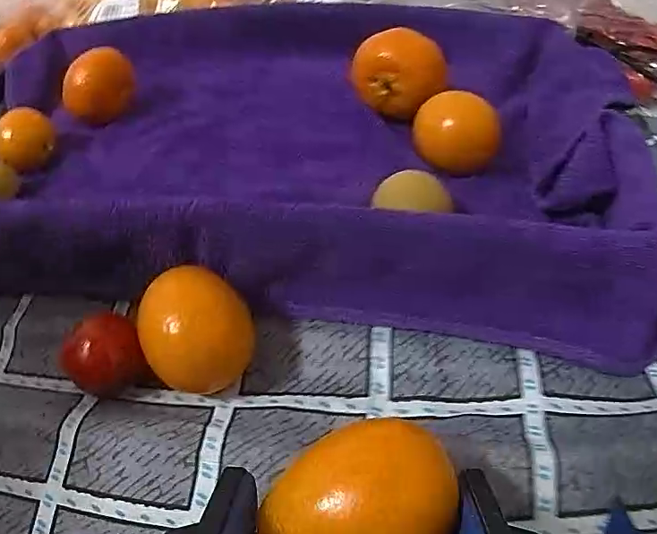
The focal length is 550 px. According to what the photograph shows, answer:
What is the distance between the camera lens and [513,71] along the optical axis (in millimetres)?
267

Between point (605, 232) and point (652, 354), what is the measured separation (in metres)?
0.042

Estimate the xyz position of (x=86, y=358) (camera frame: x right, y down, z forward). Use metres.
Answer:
(-0.067, 0.024, 0.141)

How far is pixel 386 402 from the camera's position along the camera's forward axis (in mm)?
144

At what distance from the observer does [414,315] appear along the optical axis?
0.154 meters

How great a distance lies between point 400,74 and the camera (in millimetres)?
226

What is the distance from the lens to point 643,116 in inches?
10.02

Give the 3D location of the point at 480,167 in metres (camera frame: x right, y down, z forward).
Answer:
(0.058, -0.040, 0.206)

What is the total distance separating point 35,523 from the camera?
118mm

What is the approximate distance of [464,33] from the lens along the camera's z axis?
0.918ft

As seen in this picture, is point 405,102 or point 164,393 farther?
point 405,102

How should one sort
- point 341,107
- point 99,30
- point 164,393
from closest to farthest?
point 164,393
point 341,107
point 99,30

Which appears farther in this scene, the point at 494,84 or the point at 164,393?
the point at 494,84

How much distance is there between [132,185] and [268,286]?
0.326ft

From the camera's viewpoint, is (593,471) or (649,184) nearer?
(593,471)

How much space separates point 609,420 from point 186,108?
0.782 ft

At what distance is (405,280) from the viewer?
14.9cm

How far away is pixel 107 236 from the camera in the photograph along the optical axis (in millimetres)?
159

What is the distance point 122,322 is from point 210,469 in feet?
0.162

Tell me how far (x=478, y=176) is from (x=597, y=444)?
4.68 inches

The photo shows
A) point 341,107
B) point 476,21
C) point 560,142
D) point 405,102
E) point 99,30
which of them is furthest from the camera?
point 99,30

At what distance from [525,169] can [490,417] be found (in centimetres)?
11.7

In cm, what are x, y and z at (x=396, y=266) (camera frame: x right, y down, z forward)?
(1.8, 0.0, 14.7)
